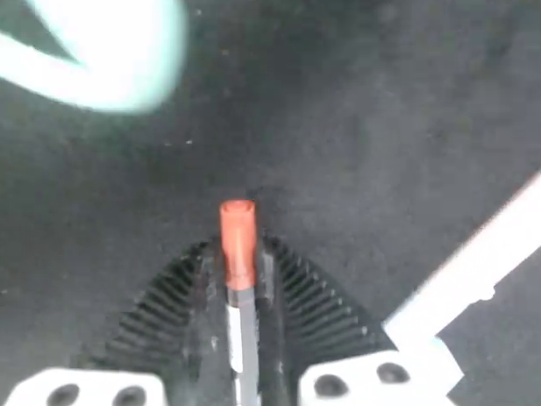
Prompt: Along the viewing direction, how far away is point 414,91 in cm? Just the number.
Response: 10.4

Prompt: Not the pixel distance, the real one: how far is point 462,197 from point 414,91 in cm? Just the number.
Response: 3.7

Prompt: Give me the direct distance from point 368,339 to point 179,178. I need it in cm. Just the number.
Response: 6.9

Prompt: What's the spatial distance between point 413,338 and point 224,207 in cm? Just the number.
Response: 8.4

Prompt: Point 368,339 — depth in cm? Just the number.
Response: 8.9

